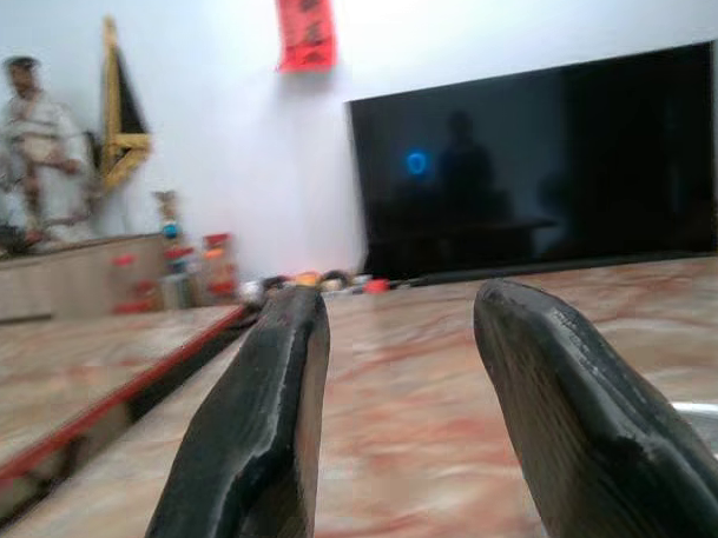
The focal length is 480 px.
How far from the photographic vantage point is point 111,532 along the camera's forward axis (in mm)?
333

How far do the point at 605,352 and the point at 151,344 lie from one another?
890mm

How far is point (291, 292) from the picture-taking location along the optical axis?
9.3 cm

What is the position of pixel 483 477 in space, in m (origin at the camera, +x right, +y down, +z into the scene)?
(0.088, 0.147, 0.333)

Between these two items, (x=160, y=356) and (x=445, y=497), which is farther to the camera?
(x=160, y=356)

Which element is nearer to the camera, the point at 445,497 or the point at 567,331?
the point at 567,331

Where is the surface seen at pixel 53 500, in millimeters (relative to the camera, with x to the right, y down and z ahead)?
(-252, 191, 385)

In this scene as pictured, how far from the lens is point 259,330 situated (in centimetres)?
7.7

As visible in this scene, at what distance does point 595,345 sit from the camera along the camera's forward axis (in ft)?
0.23

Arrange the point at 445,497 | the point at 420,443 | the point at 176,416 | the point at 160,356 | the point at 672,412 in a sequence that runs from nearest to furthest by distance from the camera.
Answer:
the point at 672,412 → the point at 445,497 → the point at 420,443 → the point at 176,416 → the point at 160,356

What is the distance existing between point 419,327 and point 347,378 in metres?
0.20

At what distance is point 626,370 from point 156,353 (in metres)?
0.83

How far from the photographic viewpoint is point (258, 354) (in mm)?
70

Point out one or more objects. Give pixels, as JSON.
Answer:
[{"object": "dark television", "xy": [541, 167]}]

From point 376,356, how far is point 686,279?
0.61 m

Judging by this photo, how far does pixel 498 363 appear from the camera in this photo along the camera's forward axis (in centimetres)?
9.3

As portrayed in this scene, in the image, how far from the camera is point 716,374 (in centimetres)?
43.5

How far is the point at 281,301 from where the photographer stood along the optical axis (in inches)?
3.47
